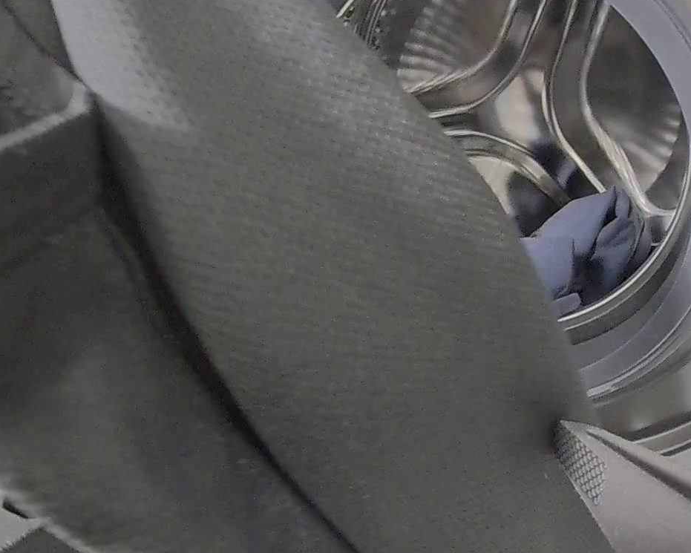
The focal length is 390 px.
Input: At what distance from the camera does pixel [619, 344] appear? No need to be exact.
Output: 20 centimeters.
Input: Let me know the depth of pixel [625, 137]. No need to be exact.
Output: 36 centimeters.
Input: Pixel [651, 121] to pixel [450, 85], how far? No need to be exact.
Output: 25 centimeters.
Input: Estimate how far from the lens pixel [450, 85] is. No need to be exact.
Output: 43 centimeters.
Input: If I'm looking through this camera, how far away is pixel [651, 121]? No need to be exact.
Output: 34 centimeters.
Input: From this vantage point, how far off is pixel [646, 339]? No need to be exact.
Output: 18 centimeters.
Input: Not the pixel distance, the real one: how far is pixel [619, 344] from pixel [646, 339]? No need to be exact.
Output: 2 centimeters.
